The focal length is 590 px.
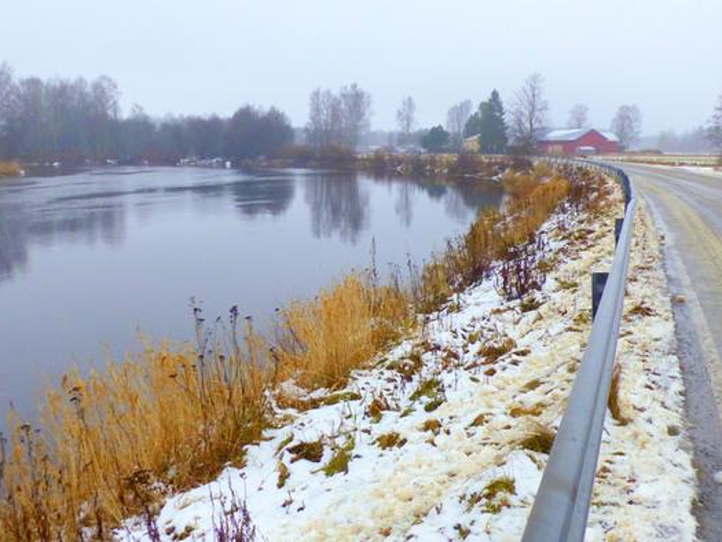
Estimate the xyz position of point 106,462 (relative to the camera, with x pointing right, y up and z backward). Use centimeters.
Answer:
(-221, -167, -510)

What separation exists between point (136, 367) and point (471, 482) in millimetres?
4322

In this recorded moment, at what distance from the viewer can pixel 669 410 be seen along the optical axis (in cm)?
358

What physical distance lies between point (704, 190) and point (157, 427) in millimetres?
20546

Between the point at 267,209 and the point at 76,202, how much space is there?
431 inches

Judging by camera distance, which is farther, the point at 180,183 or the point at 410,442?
the point at 180,183

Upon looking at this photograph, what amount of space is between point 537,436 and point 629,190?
1042 centimetres

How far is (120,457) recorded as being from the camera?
524 centimetres

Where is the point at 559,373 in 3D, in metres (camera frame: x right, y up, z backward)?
(1.57, -0.81, -4.69)

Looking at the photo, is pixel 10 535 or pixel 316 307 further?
pixel 316 307

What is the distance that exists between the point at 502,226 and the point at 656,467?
1480 cm

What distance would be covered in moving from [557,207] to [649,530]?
18715 mm

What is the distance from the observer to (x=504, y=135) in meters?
79.6

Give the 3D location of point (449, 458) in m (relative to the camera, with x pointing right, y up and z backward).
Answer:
(0.58, -1.25, -3.91)

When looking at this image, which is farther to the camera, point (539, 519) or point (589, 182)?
point (589, 182)

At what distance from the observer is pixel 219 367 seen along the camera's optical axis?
6.81 metres

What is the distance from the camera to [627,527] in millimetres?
2605

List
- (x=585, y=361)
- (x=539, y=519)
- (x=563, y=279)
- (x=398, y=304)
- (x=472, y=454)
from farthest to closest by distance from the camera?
(x=398, y=304)
(x=563, y=279)
(x=472, y=454)
(x=585, y=361)
(x=539, y=519)

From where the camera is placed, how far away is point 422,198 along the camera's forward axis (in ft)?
117

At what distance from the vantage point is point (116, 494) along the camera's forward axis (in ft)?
15.6

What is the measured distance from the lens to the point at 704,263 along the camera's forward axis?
312 inches

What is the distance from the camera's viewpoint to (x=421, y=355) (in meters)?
6.73

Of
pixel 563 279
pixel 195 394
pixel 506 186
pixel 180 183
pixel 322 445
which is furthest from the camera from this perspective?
pixel 180 183
